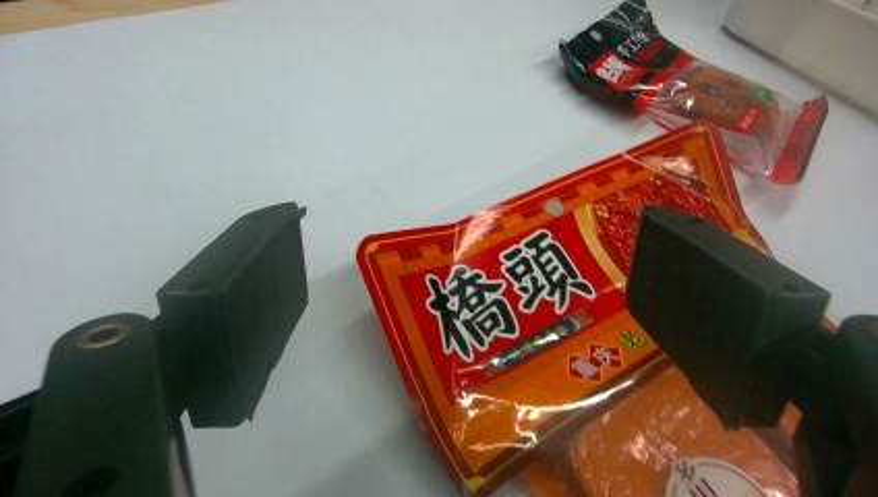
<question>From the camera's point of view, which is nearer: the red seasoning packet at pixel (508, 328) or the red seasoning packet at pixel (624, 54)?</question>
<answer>It looks like the red seasoning packet at pixel (508, 328) is nearer.</answer>
